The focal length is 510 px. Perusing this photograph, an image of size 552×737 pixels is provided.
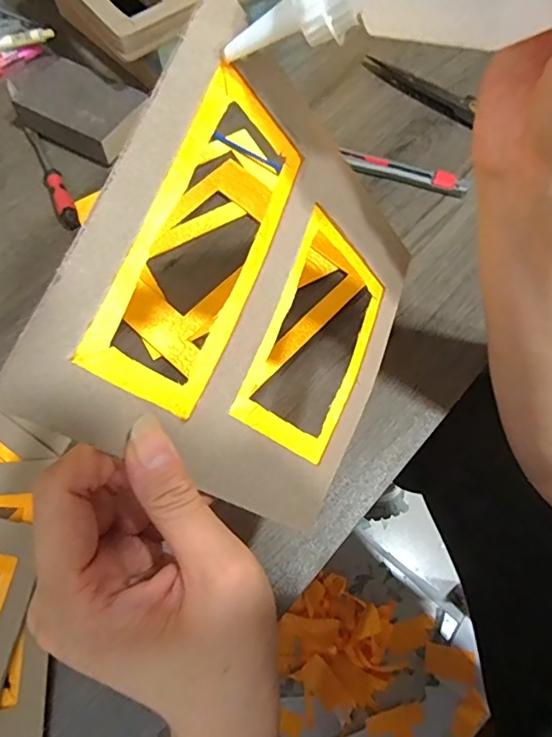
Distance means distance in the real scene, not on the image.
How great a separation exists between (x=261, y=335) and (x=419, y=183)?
302 millimetres

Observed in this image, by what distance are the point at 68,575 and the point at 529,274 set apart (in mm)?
235

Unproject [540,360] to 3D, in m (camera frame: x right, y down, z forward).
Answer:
(0.145, -0.004, 0.286)

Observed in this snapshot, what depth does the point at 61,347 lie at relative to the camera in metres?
0.156

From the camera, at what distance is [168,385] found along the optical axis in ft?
0.610

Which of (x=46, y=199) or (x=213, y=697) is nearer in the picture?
(x=213, y=697)

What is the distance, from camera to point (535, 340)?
10.90 inches

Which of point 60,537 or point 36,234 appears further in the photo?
point 36,234

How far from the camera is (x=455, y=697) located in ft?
2.921

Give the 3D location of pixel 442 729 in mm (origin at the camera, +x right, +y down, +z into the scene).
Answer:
(290, 630, 864)

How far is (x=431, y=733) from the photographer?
2.827 feet

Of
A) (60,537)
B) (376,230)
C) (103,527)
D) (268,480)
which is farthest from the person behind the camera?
(376,230)

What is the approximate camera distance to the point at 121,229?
0.543 ft

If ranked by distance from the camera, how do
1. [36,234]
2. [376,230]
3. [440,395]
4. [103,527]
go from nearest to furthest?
[103,527], [376,230], [440,395], [36,234]

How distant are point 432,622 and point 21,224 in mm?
947

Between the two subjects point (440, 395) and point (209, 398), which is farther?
point (440, 395)

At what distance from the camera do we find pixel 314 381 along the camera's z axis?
1.243 feet

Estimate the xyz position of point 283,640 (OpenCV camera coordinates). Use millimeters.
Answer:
(15, 508, 928)

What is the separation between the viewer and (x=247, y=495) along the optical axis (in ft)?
0.731

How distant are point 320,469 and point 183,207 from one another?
0.280 m

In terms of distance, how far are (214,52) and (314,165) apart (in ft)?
0.211

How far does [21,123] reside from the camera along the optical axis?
47.5cm

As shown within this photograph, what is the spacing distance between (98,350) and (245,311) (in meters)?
0.065
